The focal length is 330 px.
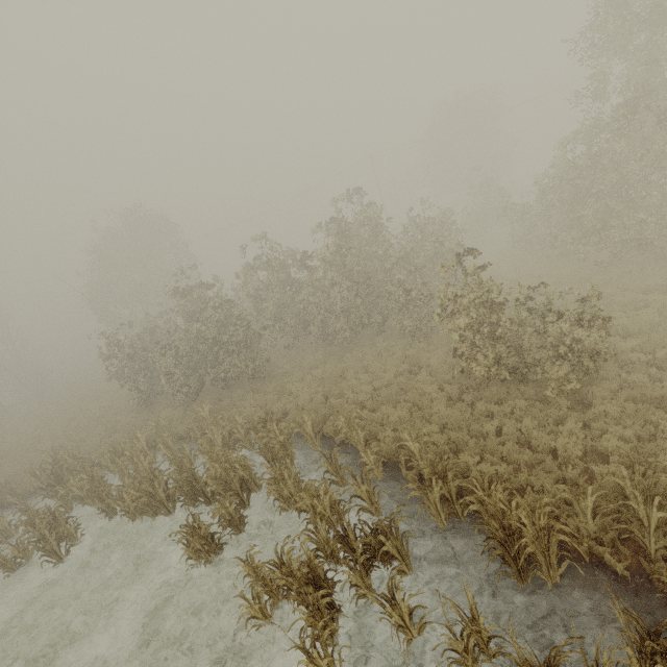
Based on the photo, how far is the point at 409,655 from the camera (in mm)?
5777

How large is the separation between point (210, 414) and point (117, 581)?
6.38 meters

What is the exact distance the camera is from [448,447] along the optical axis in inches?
359

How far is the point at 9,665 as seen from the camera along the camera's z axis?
339 inches

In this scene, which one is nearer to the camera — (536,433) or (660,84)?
(536,433)

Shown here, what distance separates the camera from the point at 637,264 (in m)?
14.7

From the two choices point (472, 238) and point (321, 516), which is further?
point (472, 238)

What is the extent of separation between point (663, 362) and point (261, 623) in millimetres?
12035

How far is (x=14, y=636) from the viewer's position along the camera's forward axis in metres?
9.39

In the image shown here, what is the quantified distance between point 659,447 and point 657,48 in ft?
45.0

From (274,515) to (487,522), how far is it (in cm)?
528

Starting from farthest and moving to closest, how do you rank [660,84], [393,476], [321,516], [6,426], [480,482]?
1. [6,426]
2. [660,84]
3. [393,476]
4. [321,516]
5. [480,482]

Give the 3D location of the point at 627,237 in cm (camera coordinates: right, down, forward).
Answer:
(1225, -401, 1388)

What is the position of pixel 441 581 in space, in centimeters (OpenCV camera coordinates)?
(211, 485, 654)

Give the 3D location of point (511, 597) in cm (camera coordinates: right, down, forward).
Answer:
(314, 466, 589)

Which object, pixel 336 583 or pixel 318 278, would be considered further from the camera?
pixel 318 278

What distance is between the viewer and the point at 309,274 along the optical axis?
59.7ft

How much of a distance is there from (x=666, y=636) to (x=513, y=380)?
6.67 metres

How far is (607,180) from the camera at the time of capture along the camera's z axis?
13.6 m

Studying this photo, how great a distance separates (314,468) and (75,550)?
8.95 m

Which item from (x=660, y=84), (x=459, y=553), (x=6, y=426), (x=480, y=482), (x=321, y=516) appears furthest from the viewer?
(x=6, y=426)

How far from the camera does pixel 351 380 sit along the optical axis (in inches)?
566
